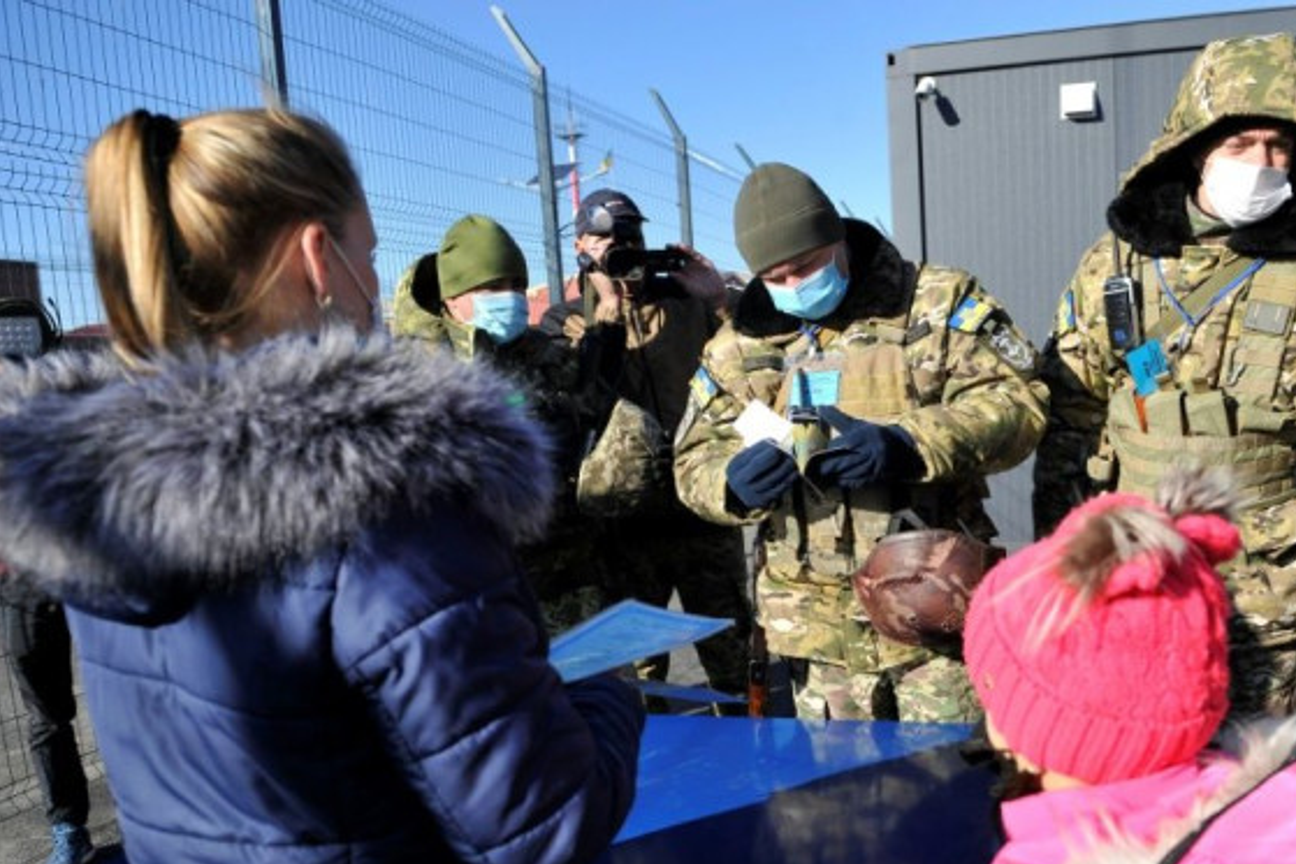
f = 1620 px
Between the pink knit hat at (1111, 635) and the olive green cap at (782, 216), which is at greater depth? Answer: the olive green cap
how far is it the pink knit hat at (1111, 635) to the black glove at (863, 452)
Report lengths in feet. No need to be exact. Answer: ~3 feet
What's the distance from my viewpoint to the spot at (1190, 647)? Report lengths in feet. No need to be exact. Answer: ~5 feet
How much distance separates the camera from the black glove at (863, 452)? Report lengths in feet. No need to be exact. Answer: ~8 feet
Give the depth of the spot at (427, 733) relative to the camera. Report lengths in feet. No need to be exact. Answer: ~5 feet
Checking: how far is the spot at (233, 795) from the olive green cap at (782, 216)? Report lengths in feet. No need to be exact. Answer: ~5 feet
